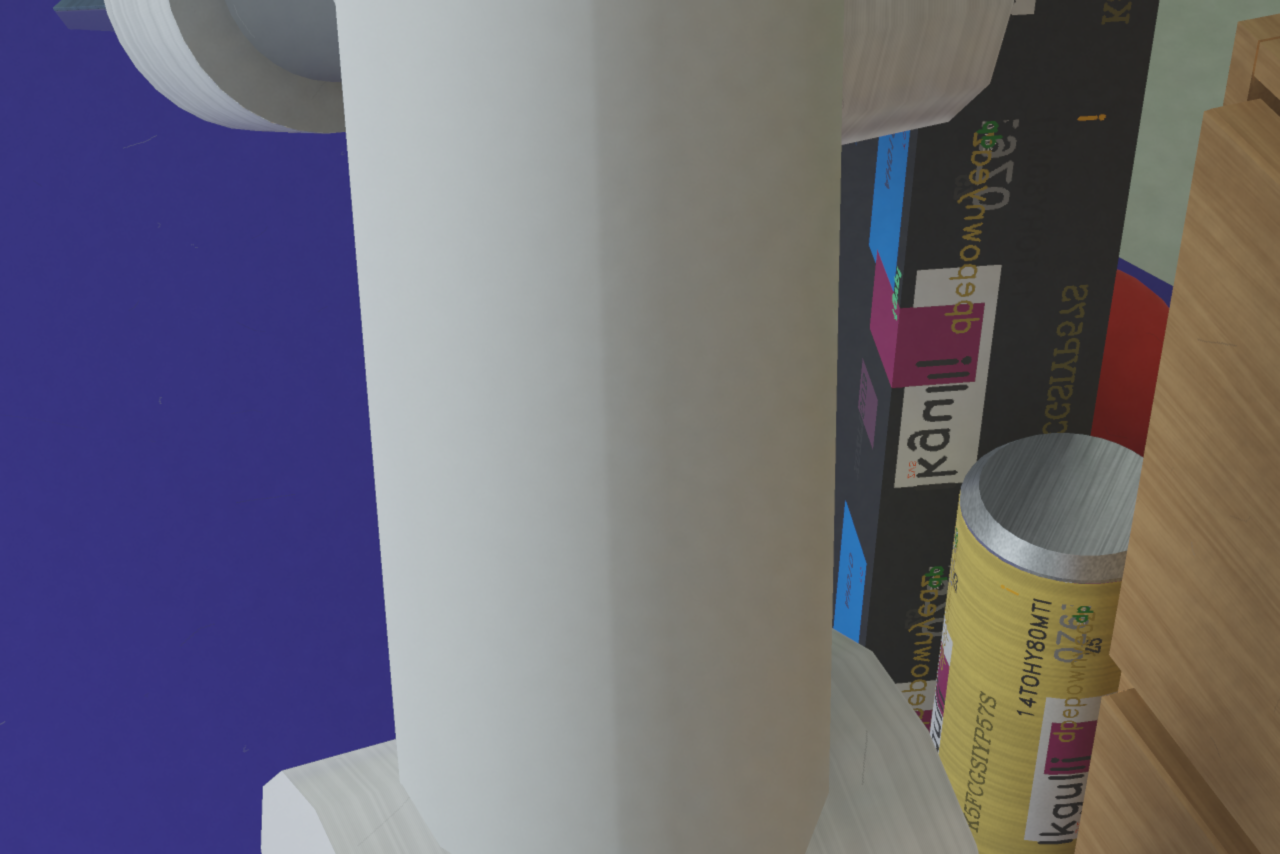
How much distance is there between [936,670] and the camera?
761 mm

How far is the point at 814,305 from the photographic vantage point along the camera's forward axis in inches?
16.89

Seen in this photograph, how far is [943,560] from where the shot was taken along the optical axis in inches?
29.01

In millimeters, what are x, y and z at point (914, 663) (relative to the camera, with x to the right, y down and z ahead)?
(72, 62, 758)

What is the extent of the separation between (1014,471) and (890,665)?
9.8 centimetres

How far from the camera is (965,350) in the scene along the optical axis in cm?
69.5

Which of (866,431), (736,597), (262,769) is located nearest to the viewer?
(736,597)

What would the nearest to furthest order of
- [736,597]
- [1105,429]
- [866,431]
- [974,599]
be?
1. [736,597]
2. [974,599]
3. [866,431]
4. [1105,429]

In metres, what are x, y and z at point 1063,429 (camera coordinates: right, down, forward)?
(0.105, 0.001, 0.716)

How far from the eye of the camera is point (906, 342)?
691 mm

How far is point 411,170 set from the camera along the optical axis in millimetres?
406

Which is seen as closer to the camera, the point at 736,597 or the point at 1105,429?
the point at 736,597

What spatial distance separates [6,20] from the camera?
3.569ft

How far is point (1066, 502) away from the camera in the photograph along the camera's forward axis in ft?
2.20

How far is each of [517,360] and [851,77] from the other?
0.15 metres

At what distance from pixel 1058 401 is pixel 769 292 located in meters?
0.30

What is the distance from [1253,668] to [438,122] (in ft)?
0.73

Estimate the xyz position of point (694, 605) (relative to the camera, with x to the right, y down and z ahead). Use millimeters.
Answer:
(8, 27, 437)

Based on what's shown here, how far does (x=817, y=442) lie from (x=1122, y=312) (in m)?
0.42

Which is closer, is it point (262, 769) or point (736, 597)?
point (736, 597)

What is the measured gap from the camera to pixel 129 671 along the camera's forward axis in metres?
0.81

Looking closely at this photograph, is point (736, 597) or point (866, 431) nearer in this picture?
point (736, 597)

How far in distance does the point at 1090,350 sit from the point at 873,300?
55mm
